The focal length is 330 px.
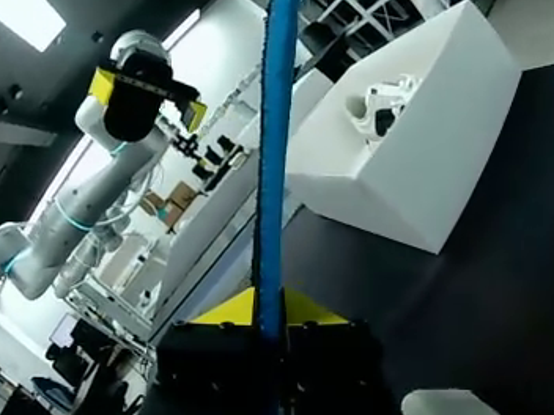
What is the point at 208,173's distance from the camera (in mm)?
4100

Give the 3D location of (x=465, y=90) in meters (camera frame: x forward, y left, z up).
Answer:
(0.317, -0.217, 0.128)

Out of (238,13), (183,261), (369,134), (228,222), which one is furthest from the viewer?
(238,13)

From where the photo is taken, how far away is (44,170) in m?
4.023

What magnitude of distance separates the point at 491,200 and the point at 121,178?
57.4 cm

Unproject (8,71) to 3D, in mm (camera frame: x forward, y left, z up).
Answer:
(2505, 2965, 1387)

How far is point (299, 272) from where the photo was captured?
57.7 cm

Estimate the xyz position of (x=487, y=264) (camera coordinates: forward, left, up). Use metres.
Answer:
(0.266, -0.199, -0.060)

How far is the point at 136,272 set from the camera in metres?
4.174

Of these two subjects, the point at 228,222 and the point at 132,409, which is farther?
the point at 132,409

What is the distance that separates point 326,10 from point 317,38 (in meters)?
0.423

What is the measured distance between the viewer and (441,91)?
0.305m

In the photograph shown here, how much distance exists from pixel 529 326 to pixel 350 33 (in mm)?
4490

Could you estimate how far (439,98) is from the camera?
30.5cm

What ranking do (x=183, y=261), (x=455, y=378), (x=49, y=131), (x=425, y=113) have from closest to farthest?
1. (x=455, y=378)
2. (x=425, y=113)
3. (x=183, y=261)
4. (x=49, y=131)

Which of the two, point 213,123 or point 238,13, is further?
point 238,13

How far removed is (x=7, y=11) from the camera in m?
1.138

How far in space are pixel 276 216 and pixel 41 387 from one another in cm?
316.8

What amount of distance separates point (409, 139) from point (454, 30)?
0.156m

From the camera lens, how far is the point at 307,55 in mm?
4450

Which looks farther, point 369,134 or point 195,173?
point 195,173

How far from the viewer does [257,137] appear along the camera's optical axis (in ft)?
7.757

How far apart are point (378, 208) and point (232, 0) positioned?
16.777 ft
